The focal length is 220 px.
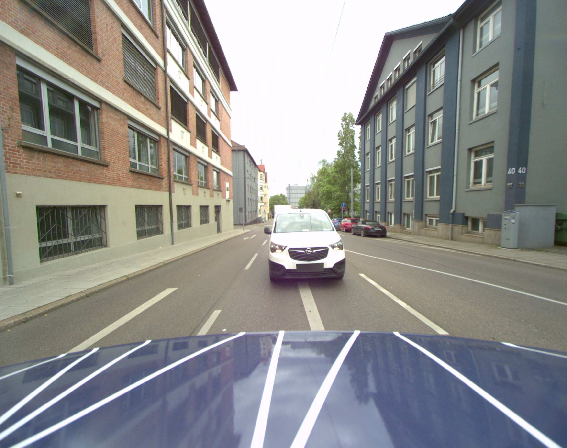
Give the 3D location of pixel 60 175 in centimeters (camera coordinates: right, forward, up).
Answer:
(-654, 645, 143)

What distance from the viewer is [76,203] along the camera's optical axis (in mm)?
6922

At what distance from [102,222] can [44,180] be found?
2.32m

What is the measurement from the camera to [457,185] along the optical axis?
1332 cm

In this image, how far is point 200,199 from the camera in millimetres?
17432

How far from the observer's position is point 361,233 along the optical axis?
18.0 metres

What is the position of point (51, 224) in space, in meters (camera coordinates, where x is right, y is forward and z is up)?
(-6.77, 6.45, -0.01)

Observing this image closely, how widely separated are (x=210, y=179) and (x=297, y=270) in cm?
1762

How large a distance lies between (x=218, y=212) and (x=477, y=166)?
2074 centimetres

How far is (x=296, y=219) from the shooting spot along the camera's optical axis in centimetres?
617

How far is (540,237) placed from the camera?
9.42 m

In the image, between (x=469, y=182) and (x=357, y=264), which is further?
(x=469, y=182)

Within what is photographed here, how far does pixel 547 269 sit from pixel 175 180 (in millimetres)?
17032

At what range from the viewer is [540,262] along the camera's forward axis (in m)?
7.84

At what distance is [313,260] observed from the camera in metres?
4.67

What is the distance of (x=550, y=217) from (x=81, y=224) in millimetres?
17937

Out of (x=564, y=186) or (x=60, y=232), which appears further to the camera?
(x=564, y=186)

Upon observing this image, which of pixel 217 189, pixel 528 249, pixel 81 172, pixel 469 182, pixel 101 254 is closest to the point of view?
pixel 81 172

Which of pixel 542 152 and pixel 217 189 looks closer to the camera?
pixel 542 152

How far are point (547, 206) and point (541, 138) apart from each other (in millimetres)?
3011

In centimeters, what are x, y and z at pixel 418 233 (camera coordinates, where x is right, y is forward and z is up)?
(1026, 1707, -74)

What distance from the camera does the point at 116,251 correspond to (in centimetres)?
856

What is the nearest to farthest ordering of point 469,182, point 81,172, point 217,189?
point 81,172, point 469,182, point 217,189
